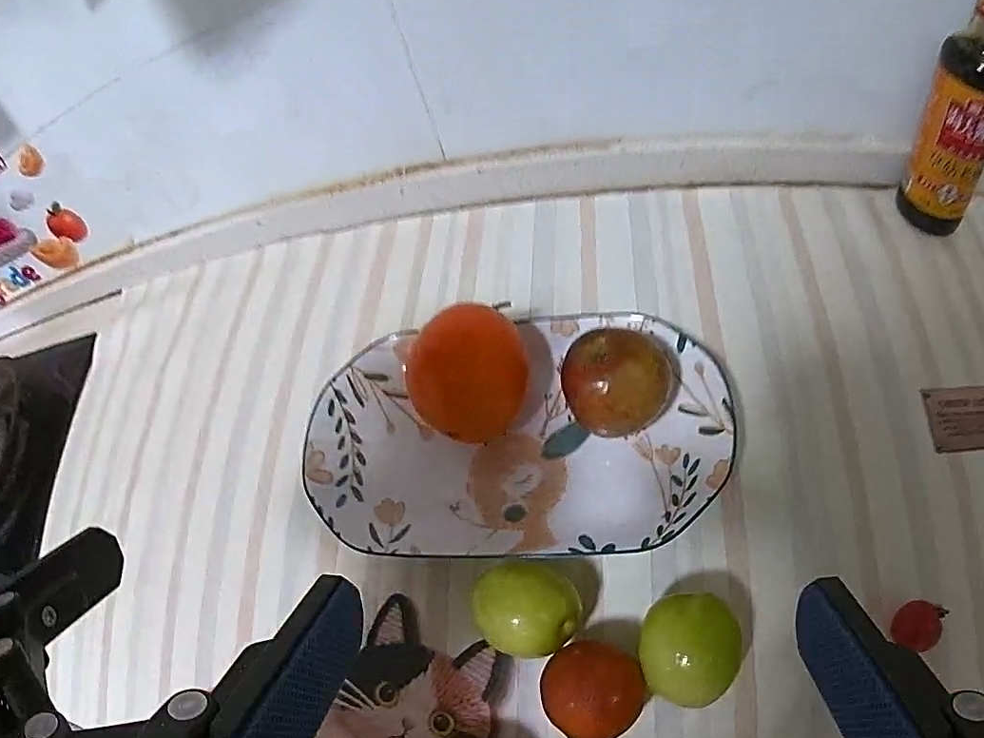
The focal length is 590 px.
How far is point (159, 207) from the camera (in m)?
0.453
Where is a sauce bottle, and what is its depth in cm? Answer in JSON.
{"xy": [962, 108], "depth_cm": 31.1}
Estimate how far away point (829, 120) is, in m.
0.412
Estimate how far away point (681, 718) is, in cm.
30.0
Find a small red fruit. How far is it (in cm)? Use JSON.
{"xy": [919, 624], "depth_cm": 28.1}
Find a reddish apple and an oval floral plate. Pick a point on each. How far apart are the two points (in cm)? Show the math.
Reddish apple: pixel (617, 381), depth ≈ 32.8 cm
Oval floral plate: pixel (392, 527), depth ≈ 35.6 cm
Gap across the image ≈ 16.5 cm
Depth gap = 35.6 − 32.8 = 2.8 cm
Distance = √(gap across the image² + depth gap²) = √(16.5² + 2.8²) = 16.7 cm
